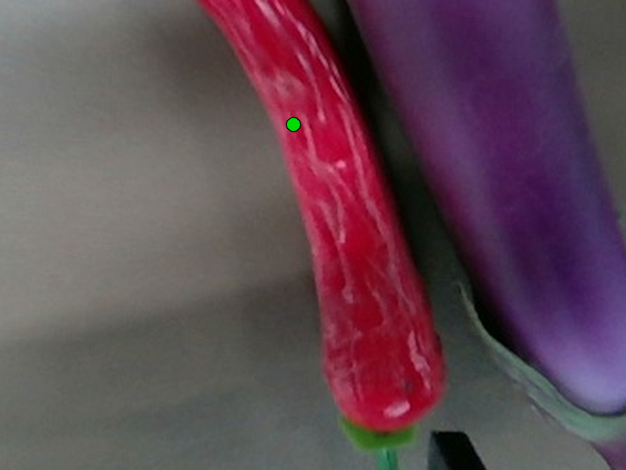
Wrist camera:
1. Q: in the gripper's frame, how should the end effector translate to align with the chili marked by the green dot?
Shift it 0.017 m to the right and 0.072 m up.
